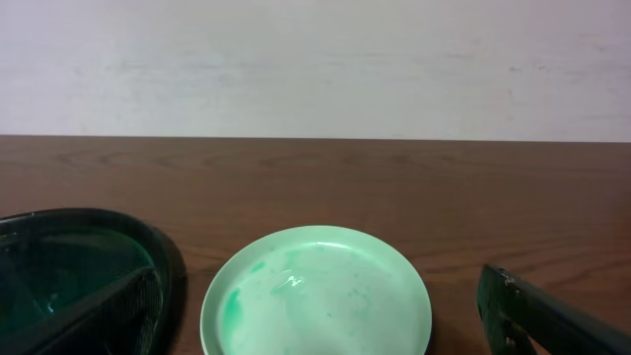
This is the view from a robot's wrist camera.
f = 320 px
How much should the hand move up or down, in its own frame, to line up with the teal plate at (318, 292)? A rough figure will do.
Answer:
15 centimeters down
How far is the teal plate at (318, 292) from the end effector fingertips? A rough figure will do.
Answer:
roughly 21 centimeters
